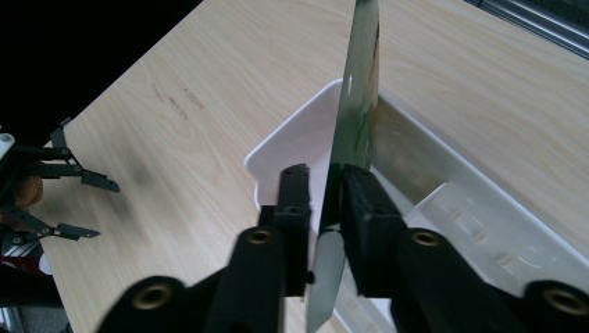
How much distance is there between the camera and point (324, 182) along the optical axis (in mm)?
324

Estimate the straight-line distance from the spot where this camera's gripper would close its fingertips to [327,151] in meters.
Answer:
0.22

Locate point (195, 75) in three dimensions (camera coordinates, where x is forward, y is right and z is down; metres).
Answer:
(0.430, -0.141, -0.129)

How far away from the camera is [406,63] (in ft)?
1.13

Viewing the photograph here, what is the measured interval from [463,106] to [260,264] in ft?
1.05

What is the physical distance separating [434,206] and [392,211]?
238 millimetres

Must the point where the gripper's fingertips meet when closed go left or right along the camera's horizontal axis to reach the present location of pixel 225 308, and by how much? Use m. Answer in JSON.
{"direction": "left", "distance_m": 0.020}

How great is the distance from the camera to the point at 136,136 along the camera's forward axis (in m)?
0.42

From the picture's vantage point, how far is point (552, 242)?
182 mm

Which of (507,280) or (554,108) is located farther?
(554,108)

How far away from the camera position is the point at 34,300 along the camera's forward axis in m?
0.51

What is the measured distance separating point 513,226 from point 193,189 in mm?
319

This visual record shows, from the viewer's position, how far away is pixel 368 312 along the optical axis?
27.3 cm

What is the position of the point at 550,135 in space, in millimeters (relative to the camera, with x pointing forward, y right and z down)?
(280, 240, -29)

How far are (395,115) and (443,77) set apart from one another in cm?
13.1

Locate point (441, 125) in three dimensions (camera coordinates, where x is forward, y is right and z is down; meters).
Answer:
(0.311, 0.152, -0.042)

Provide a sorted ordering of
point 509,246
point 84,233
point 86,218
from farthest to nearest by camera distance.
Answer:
point 86,218, point 84,233, point 509,246

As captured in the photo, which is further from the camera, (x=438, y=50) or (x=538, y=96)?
(x=438, y=50)

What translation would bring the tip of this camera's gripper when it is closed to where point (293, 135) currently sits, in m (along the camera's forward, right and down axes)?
(0.158, -0.009, -0.034)

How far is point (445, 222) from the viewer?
27.6cm

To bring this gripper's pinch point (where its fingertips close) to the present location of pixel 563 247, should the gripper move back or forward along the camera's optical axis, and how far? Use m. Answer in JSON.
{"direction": "forward", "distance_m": 0.064}

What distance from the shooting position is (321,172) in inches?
12.90

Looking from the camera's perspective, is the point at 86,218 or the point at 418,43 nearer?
the point at 418,43

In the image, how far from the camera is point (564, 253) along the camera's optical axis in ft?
0.59

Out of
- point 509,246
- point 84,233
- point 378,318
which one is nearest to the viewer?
point 509,246

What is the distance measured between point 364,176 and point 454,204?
0.21 m

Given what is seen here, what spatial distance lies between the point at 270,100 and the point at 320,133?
0.367 ft
